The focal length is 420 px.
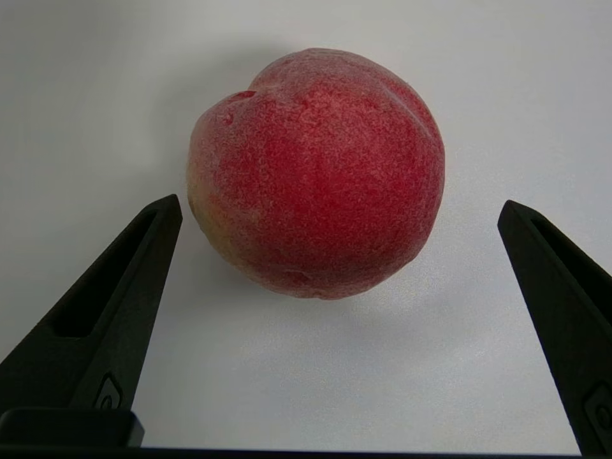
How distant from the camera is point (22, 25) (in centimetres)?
15.6

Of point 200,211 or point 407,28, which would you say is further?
point 407,28

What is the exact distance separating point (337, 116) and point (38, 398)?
7.3cm

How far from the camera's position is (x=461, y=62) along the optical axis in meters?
0.177

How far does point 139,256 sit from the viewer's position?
3.84 inches

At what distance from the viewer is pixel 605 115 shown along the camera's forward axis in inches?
7.32

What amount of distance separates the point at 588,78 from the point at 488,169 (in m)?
0.061

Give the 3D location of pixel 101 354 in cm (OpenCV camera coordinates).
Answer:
(-3.7, 2.3, 7.5)

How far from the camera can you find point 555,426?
194 millimetres

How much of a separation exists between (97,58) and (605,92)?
21.6 cm

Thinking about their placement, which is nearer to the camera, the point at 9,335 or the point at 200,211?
the point at 200,211

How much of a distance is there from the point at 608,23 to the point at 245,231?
0.640ft

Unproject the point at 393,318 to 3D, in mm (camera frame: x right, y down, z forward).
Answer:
(38, 39, 180)

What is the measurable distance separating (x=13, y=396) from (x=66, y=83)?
0.133 metres

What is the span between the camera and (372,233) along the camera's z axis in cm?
9.2

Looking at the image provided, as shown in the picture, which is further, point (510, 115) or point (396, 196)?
point (510, 115)

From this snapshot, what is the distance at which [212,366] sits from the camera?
0.564ft

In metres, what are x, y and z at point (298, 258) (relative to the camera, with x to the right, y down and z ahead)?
(-0.002, 0.007, 0.094)

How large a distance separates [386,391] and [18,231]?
0.541 ft

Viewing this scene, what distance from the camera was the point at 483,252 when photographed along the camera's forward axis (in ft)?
0.602

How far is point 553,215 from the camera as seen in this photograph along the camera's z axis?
0.610 ft
